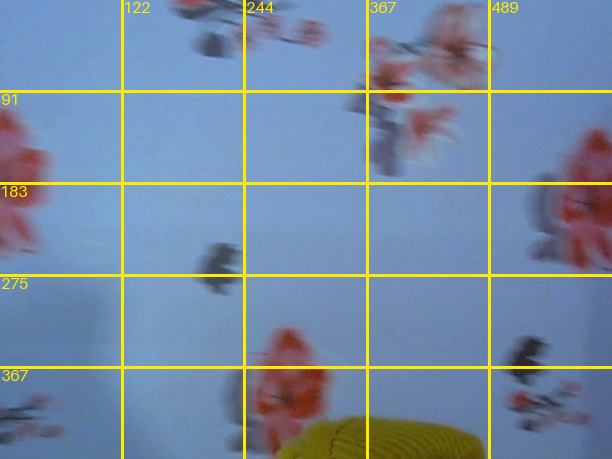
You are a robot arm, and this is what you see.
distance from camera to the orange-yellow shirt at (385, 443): 8.3 centimeters.
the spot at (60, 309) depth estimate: 46.9 centimeters.
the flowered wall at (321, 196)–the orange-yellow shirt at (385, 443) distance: 37.4 centimeters.
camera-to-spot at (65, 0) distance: 45.5 centimeters.
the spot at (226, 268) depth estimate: 46.0 centimeters.
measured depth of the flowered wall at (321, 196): 45.2 centimeters.
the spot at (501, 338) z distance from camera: 45.1 centimeters.
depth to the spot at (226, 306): 46.2 centimeters.
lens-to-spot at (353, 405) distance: 46.1 centimeters.
